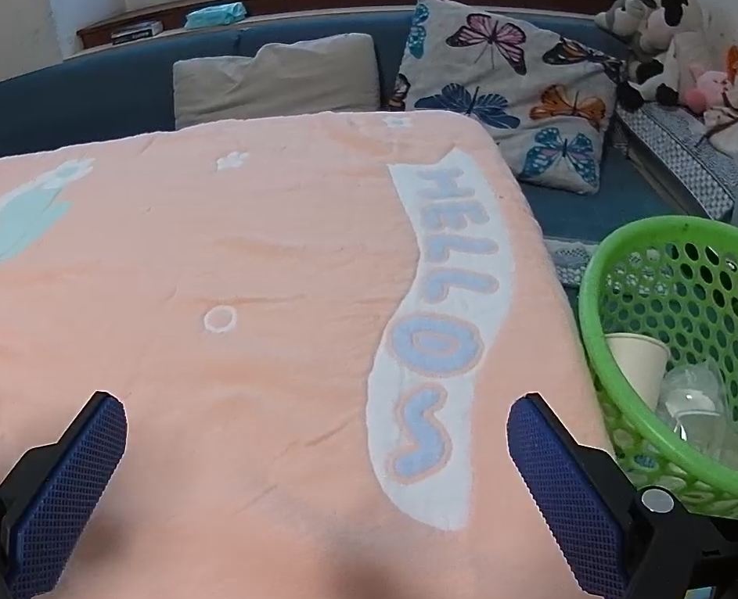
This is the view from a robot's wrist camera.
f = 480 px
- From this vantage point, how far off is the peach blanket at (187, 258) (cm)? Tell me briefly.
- Roughly 38.0 cm from the viewpoint.
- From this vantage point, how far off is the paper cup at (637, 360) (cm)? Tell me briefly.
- Roughly 32.7 cm from the viewpoint.
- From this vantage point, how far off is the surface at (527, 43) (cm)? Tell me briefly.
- Roughly 107.0 cm from the viewpoint.
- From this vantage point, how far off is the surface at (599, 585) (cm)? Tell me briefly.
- Roughly 6.7 cm from the viewpoint.
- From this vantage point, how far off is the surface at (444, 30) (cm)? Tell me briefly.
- Roughly 108.1 cm from the viewpoint.
